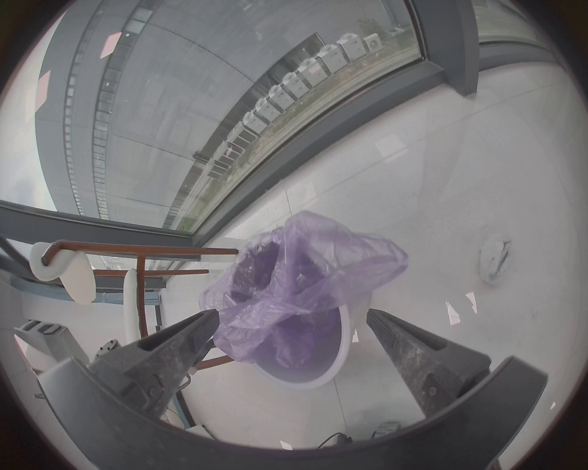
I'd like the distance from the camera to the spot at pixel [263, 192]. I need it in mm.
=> I'd say 610 millimetres.
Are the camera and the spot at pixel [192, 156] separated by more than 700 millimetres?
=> Nope.
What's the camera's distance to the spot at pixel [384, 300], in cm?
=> 31.8 centimetres from the camera.
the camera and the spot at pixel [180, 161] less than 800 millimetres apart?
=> Yep.
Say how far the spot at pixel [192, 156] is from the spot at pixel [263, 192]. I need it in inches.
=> Around 11.4 inches, point to point.
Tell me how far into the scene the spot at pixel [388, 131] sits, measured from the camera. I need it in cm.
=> Estimated at 34.5 centimetres.
